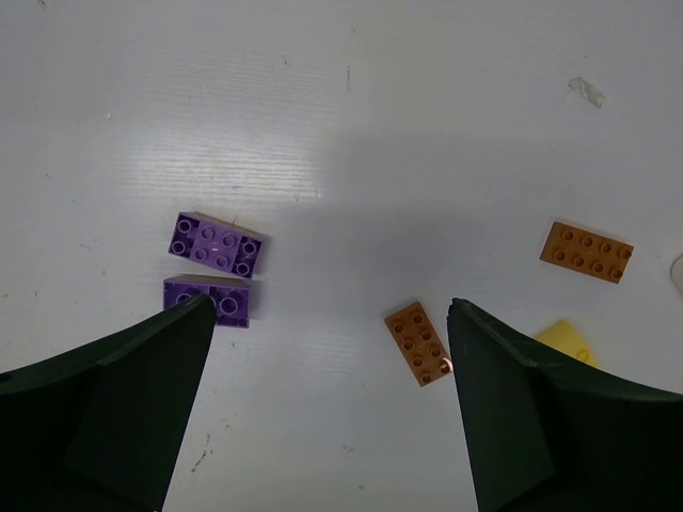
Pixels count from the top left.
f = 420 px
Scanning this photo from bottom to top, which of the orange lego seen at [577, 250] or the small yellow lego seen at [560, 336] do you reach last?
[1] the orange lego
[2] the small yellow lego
[1]
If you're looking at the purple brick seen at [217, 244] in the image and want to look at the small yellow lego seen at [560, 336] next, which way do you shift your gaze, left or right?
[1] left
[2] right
[2]
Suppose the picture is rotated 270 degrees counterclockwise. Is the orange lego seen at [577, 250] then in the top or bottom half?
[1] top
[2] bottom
[2]
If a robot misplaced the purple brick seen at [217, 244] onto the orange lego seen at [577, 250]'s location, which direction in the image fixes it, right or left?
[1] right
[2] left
[2]
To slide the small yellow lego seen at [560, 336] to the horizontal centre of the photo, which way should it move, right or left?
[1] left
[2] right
[1]
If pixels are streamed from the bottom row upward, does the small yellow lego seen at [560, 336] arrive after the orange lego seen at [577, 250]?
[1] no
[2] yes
[1]
